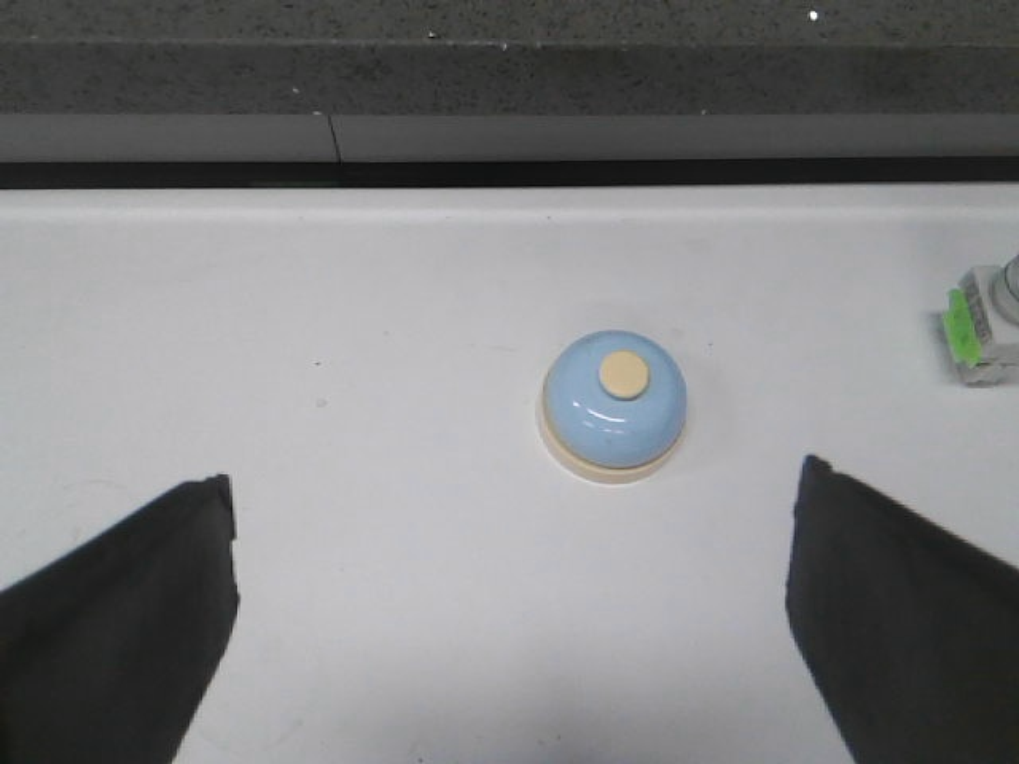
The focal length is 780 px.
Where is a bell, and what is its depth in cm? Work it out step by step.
Position in the image: (616, 403)
Endpoints: (612, 331), (612, 483)
Span in the image = 483 - 331 = 152 px
True span ≈ 6.3 cm
Depth = focal length * true span / span in the image = 780 * 6.3 / 152 = 32.3 cm
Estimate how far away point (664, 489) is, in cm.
33.0
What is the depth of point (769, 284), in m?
0.375
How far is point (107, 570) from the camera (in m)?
0.079
